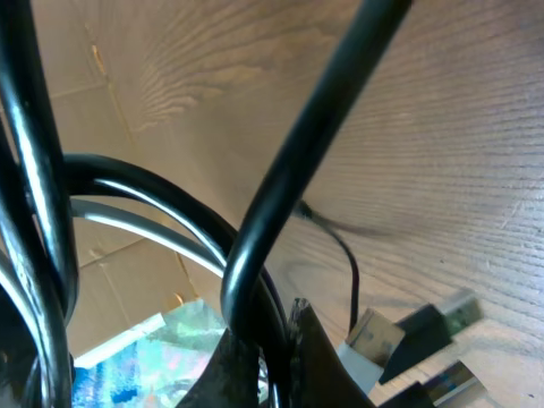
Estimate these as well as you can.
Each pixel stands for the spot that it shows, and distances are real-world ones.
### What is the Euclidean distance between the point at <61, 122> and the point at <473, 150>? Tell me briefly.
Close to 88.2 cm.

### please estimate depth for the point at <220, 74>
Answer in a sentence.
I'd say 36.0 cm.

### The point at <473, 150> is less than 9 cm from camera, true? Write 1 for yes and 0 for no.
0

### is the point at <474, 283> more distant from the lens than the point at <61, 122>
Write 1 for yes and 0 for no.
0

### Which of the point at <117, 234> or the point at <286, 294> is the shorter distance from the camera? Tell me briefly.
The point at <286, 294>, I think.

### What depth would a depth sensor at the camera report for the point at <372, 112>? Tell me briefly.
Somewhere near 21.8 cm.

